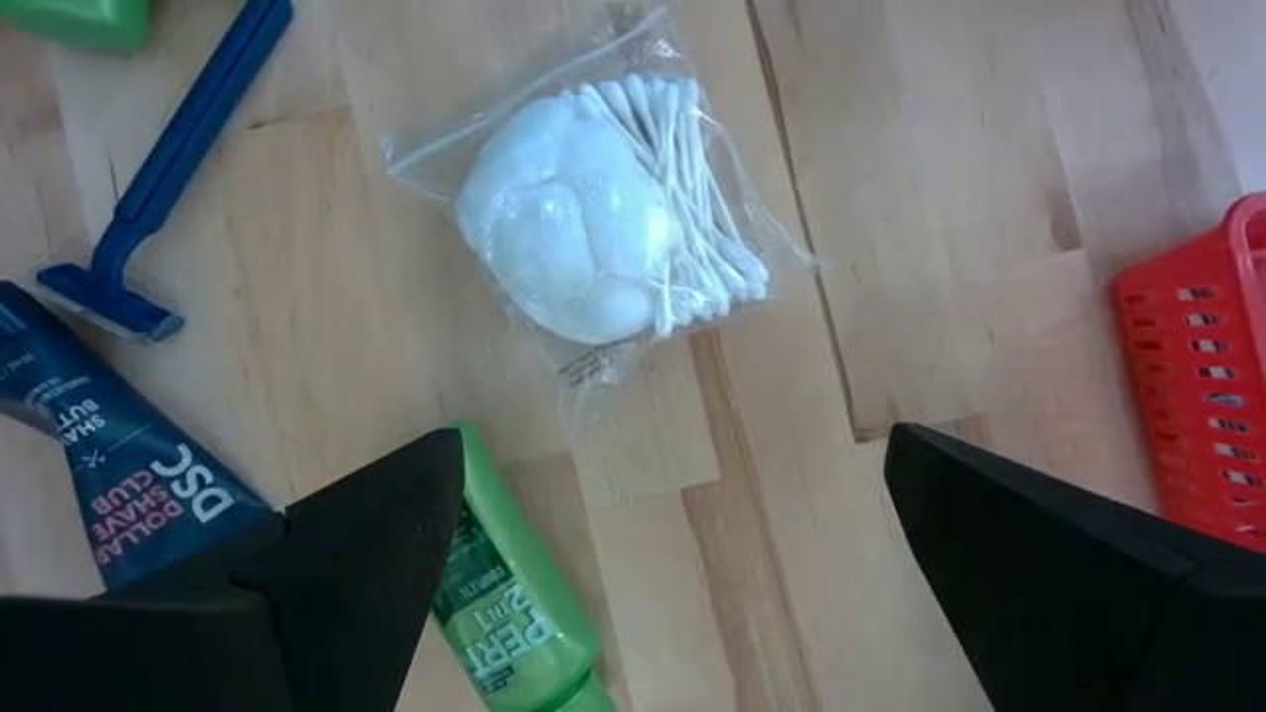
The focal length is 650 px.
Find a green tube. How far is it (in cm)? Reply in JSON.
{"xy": [503, 592], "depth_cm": 17.3}
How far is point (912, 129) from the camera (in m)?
0.206
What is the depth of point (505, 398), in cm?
20.1
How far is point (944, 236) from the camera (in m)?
0.205
